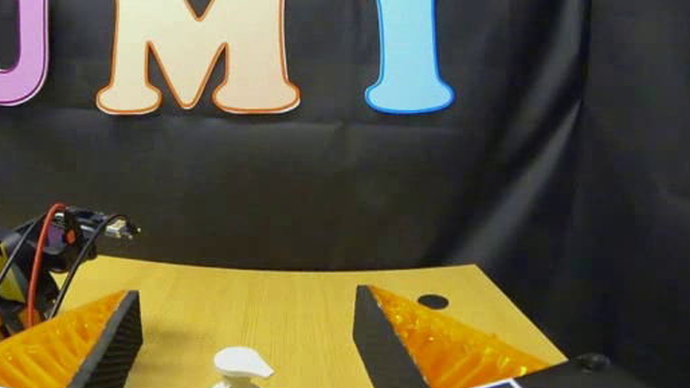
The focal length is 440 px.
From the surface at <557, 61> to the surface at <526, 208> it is 35.1 cm.
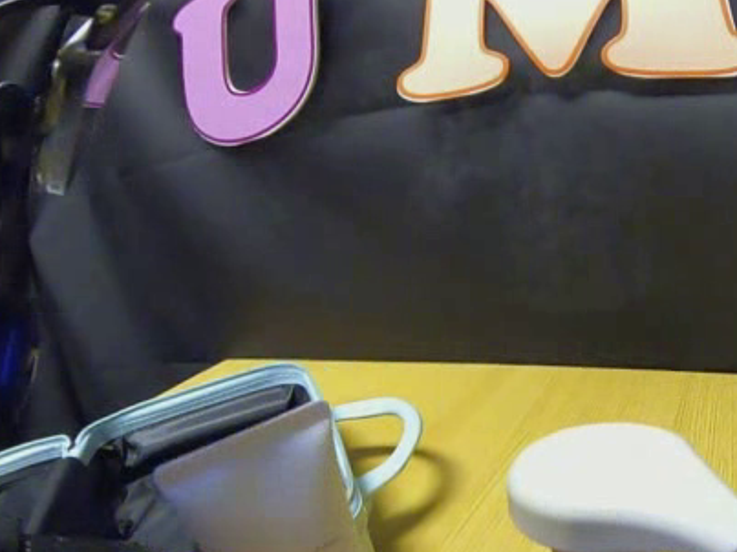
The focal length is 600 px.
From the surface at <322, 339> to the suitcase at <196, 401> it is 25.1 cm.
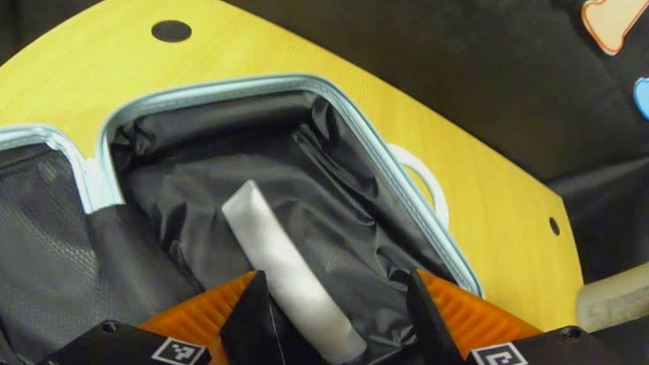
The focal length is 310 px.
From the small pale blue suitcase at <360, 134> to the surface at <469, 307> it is 21.9 cm.
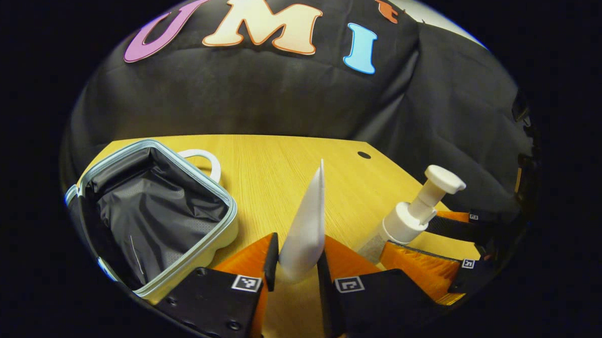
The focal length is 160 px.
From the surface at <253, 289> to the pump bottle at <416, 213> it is 15.2 cm.
